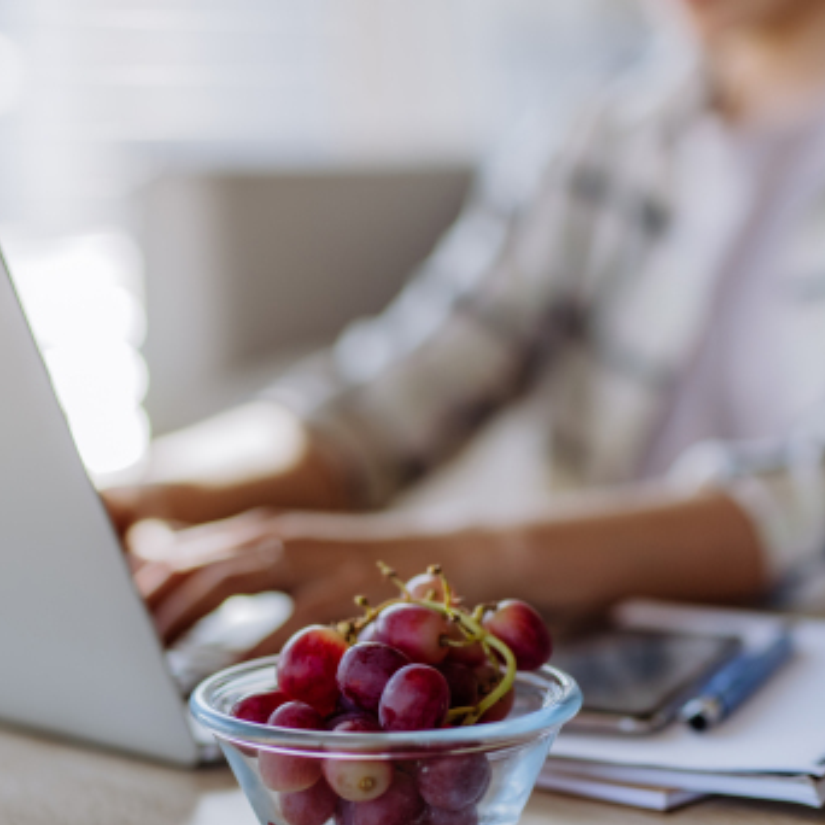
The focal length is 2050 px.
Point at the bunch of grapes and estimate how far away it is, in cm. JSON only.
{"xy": [396, 695], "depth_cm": 60.4}
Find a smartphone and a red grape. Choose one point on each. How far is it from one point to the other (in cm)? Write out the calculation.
Smartphone: at (638, 676), depth ≈ 80.4 cm
Red grape: at (411, 633), depth ≈ 62.1 cm
Difference in the image plane ≈ 10.1 cm
Depth difference = 80.4 - 62.1 = 18.3 cm
Distance = √(difference in the image plane² + depth difference²) = √(10.1² + 18.3²) = 20.9 cm
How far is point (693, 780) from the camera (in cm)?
69.9
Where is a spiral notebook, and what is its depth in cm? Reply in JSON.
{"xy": [794, 708], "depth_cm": 77.5}
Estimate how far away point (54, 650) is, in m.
0.754
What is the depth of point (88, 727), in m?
0.779
